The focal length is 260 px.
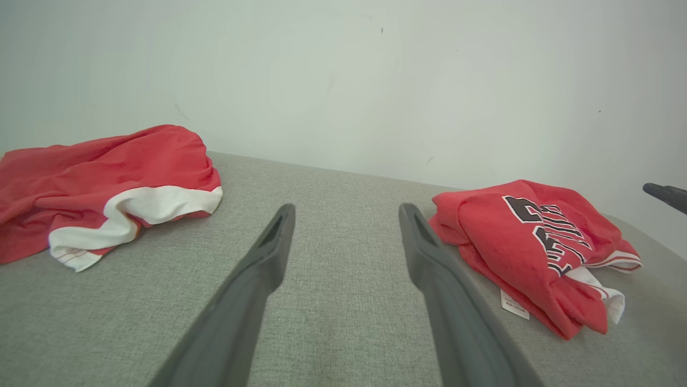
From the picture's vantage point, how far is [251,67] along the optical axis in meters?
0.503

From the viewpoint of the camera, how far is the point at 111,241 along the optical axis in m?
0.200

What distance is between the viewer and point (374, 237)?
273 mm

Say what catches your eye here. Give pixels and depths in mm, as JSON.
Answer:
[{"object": "garment", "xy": [526, 241], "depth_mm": 219}]

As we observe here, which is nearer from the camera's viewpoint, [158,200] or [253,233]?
[158,200]

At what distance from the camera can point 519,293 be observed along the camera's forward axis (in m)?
0.228

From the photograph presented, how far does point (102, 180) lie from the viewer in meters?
0.266

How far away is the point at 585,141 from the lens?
1.959 ft

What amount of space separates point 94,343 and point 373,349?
0.174 meters

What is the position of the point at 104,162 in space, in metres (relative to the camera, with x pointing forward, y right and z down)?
(0.281, -0.259, -0.025)

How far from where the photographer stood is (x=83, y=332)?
0.505ft

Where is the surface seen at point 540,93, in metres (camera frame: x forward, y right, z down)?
(0.548, 0.431, -0.198)

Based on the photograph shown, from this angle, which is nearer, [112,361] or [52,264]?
[112,361]

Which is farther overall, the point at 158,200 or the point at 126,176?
the point at 126,176

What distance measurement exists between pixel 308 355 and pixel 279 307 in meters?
0.039

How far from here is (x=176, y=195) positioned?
22.8cm

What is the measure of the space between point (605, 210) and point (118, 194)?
102.1cm

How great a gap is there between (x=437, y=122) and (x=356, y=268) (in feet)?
1.442
